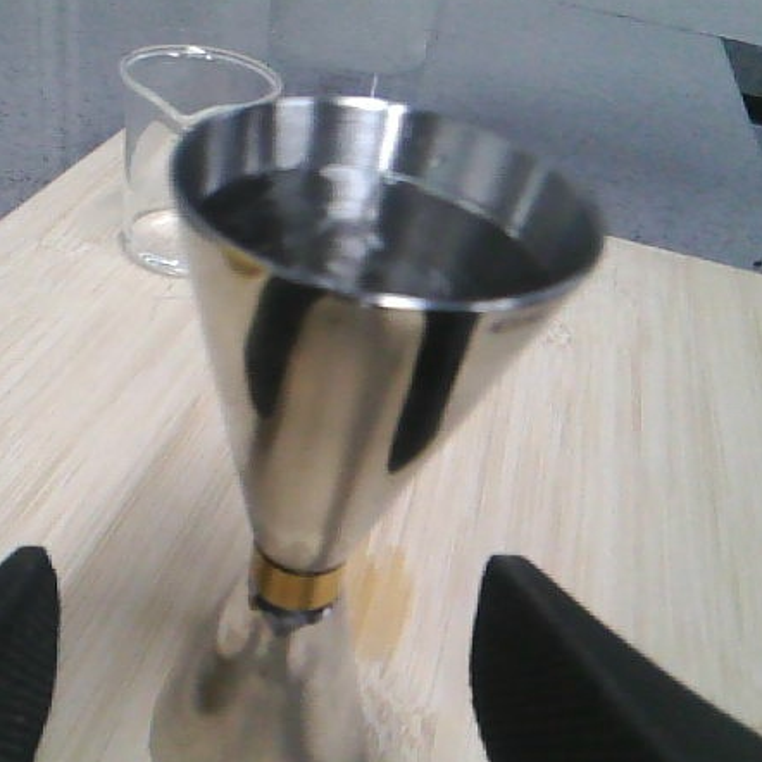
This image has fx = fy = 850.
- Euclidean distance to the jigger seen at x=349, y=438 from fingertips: 35 mm
